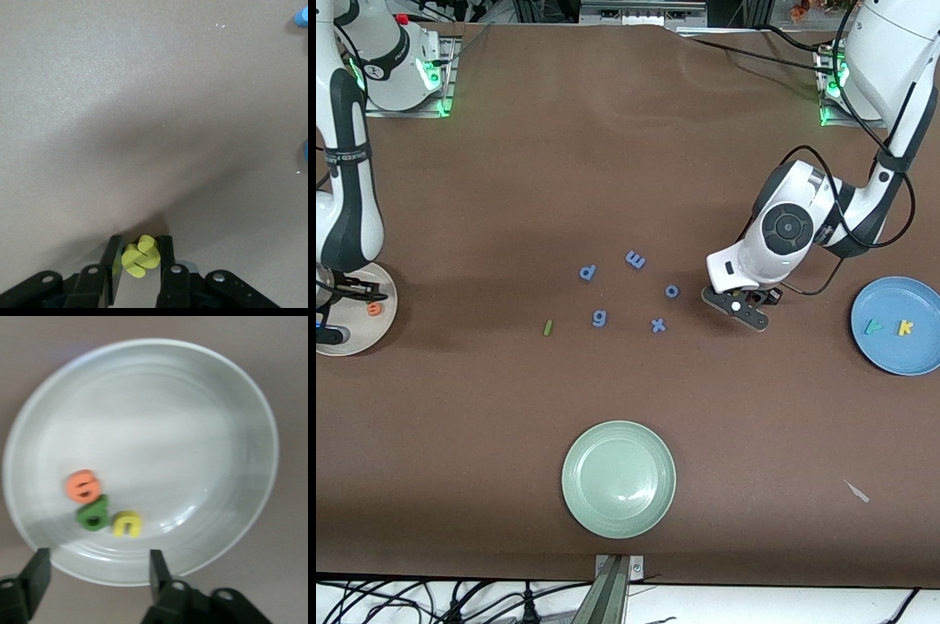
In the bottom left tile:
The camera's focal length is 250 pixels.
- Distance between end-effector fingertips and the beige plate seen at [232, 413]? Roughly is fine. Spell it out.
- fourteen centimetres
